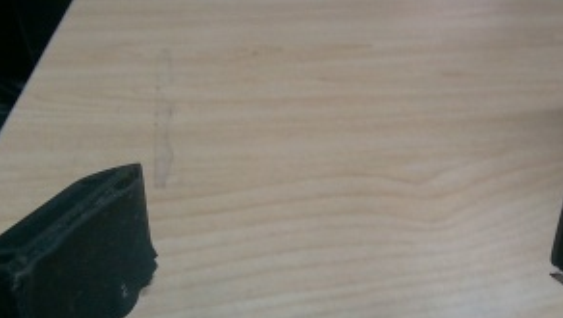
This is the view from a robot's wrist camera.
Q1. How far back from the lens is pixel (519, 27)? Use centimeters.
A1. I'd estimate 37.4 centimeters.

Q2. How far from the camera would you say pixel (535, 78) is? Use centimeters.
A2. The depth is 29.3 centimeters.

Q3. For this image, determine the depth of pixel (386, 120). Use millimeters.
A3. About 244 millimeters.

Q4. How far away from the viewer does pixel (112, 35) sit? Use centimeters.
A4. Approximately 32.7 centimeters.

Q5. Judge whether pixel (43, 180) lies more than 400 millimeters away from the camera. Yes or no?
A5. No

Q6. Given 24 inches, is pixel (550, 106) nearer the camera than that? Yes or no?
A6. Yes

